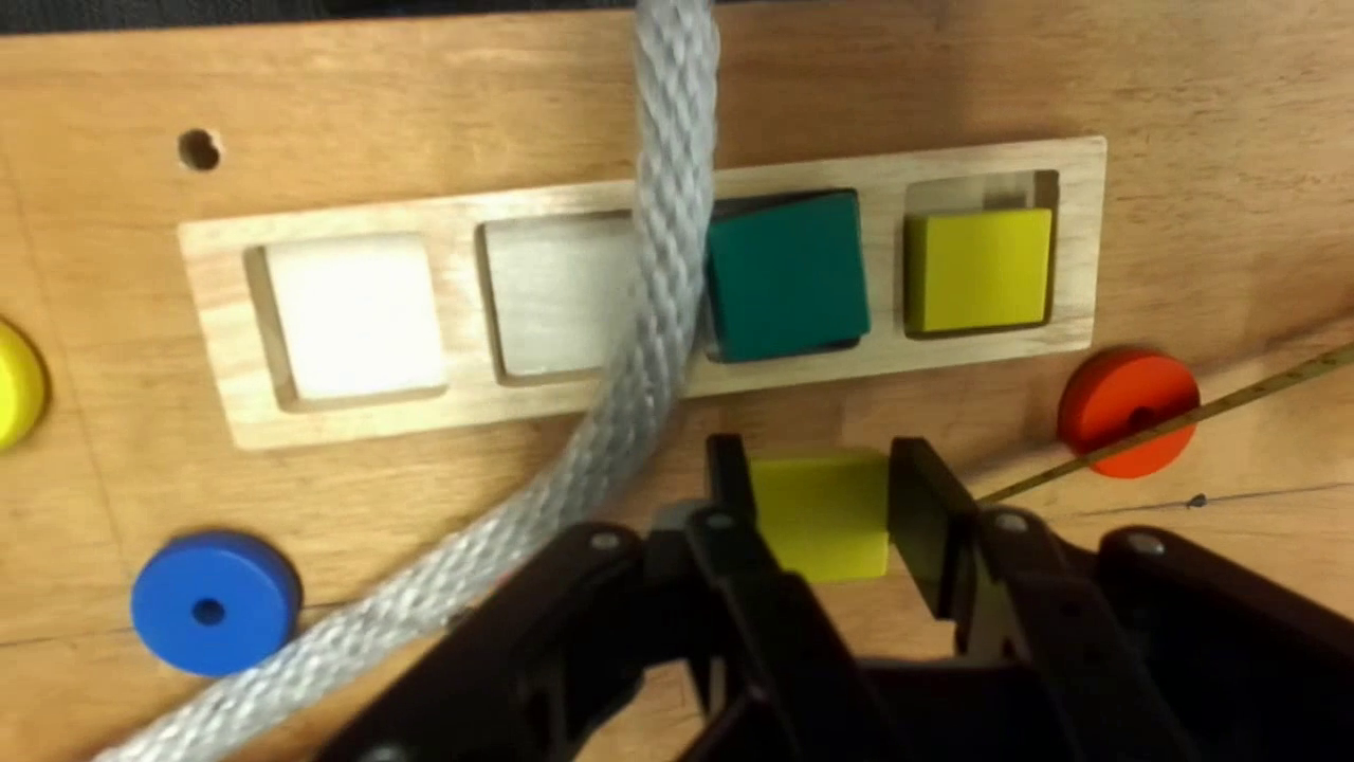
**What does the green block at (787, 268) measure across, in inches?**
1.4 in

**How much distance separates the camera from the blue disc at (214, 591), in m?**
0.194 m

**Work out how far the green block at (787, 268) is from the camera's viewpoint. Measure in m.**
0.173 m

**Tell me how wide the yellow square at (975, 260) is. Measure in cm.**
3.5 cm

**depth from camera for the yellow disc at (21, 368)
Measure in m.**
0.177 m

